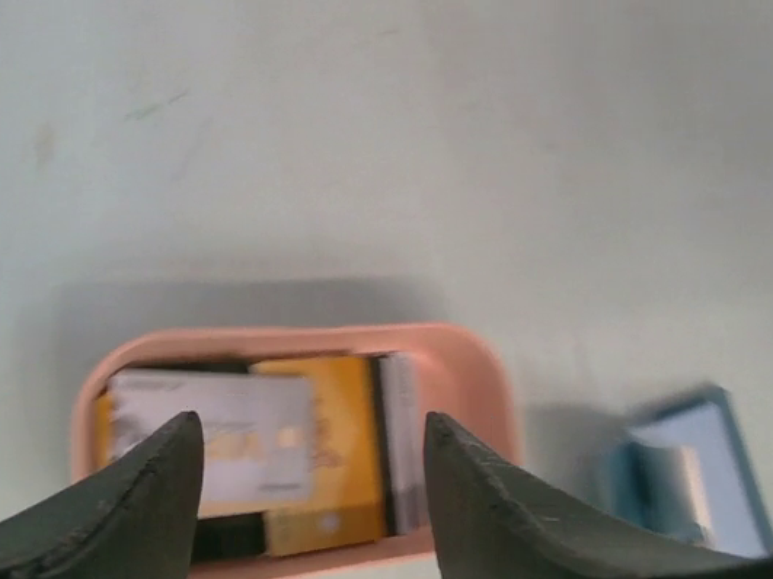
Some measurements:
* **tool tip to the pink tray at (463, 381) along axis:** 0.104 metres
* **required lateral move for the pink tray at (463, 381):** Right
